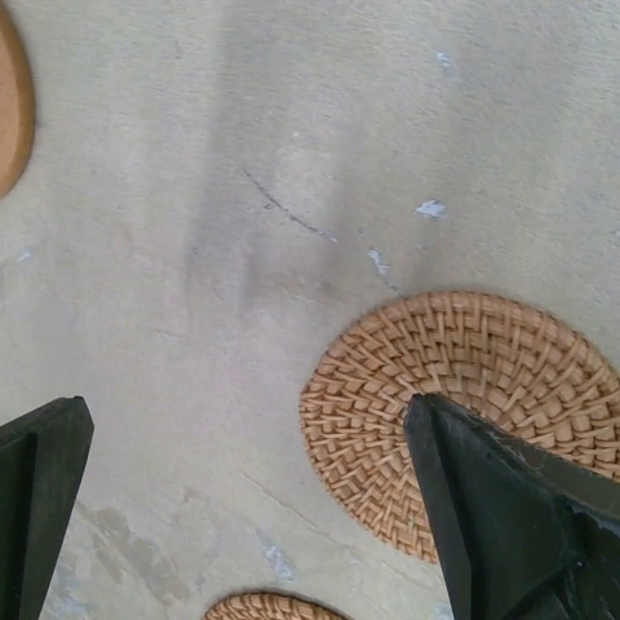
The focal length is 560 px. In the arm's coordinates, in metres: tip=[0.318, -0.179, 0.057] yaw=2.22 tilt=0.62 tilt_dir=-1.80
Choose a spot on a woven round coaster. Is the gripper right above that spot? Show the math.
Woven round coaster: at (470, 348)
Where the gripper would land: (307, 350)
Offset right in the image ≈ 0.050 m
Offset up in the image ≈ 0.012 m
Image right, in the arm's axes = (cos(yaw), sin(yaw)) = (cos(2.22), sin(2.22)) = (-0.605, 0.797)
Image up, in the arm's axes = (-sin(yaw), cos(yaw)) = (-0.797, -0.605)
Move = offset right * image right + offset up * image up = 0.050 * (-0.605, 0.797) + 0.012 * (-0.797, -0.605) = (-0.040, 0.033) m
Goal = tip + move = (0.318, -0.179) + (-0.040, 0.033) = (0.278, -0.146) m
Length of the move = sqrt((-0.040)^2 + 0.033^2) = 0.052 m
Lined up (within 0.02 m)? 0.052 >= 0.02, so no
